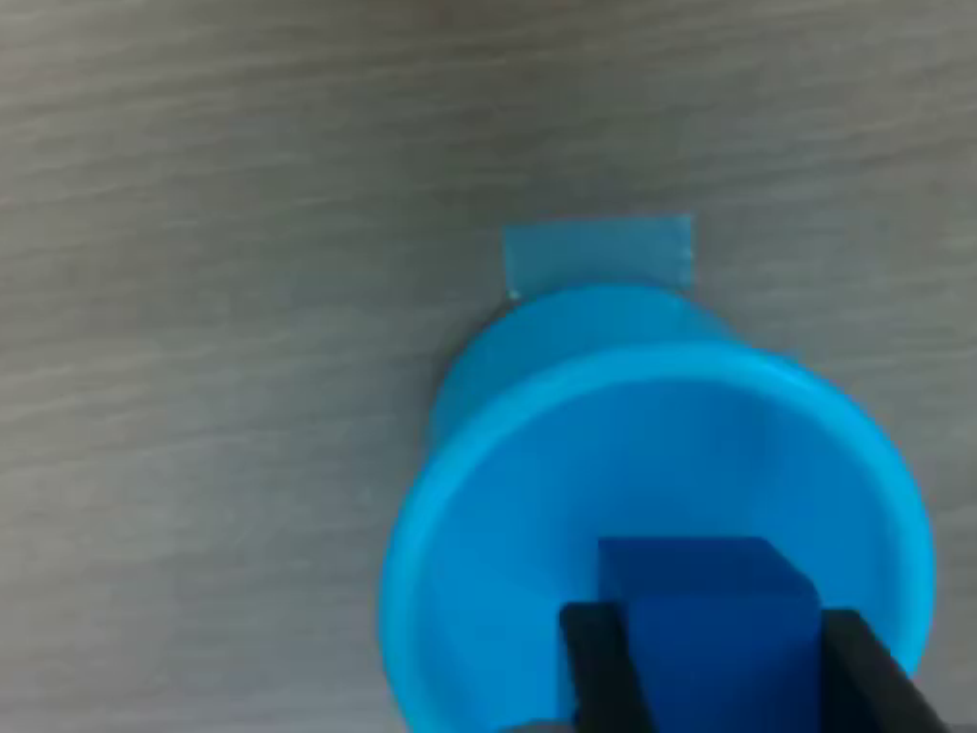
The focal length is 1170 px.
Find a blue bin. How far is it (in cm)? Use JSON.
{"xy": [604, 414], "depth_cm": 27.8}
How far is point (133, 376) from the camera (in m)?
0.276
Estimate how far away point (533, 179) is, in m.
0.268
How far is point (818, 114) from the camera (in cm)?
26.7
